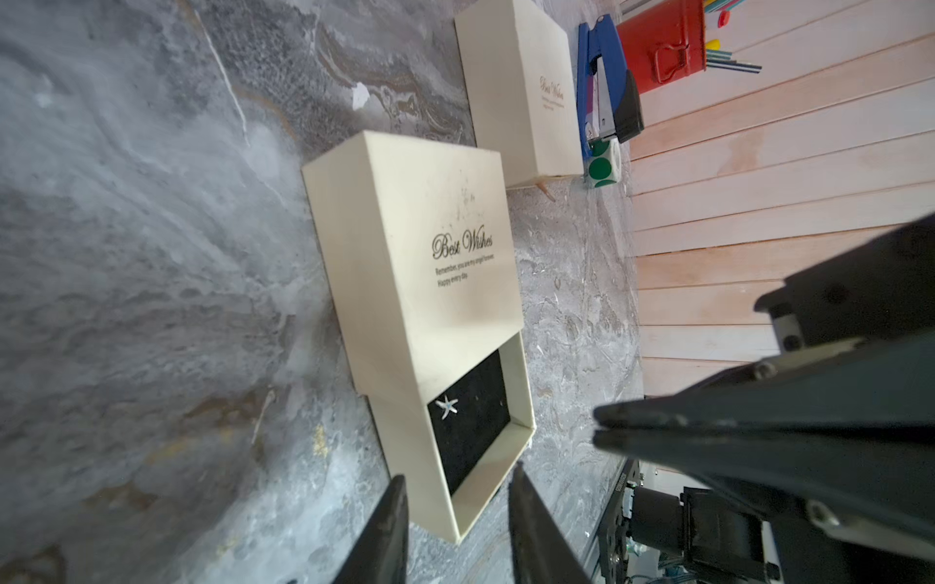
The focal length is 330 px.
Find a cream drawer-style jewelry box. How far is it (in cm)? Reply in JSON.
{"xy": [420, 242], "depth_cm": 10.4}
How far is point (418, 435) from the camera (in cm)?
11.1
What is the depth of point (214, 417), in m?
0.089
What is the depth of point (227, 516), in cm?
9.0
